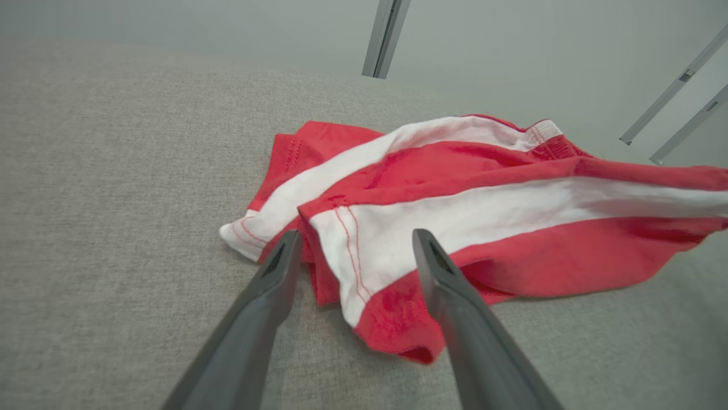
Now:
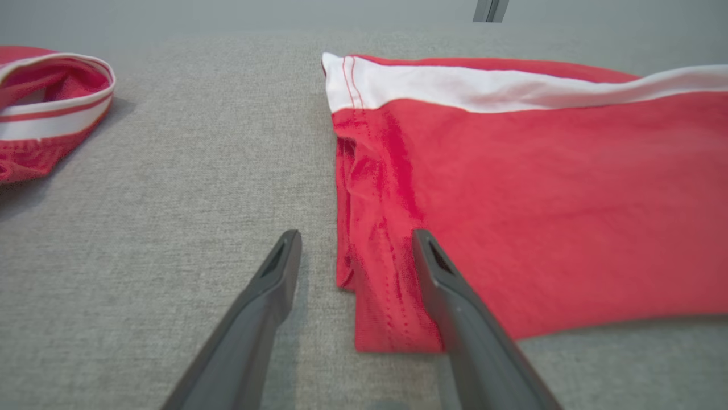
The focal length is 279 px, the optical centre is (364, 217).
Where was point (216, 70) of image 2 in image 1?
[72, 78]
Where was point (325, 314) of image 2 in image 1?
[127, 307]
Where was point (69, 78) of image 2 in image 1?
out of view
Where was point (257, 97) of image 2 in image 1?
[109, 109]
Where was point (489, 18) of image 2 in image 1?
[376, 71]
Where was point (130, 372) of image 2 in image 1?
out of view
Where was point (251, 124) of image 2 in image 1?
[93, 134]
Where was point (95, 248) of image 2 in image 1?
out of view
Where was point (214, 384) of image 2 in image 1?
on the gripper
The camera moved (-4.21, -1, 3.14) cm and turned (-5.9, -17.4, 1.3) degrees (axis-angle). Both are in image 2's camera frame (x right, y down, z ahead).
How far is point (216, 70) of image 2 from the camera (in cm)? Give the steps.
In image 1: (72, 78)
Lens distortion: too large to triangulate
Estimated depth: about 20.8 cm
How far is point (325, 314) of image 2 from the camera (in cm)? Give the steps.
In image 1: (127, 307)
Lens distortion: too large to triangulate
Estimated depth: about 10.1 cm
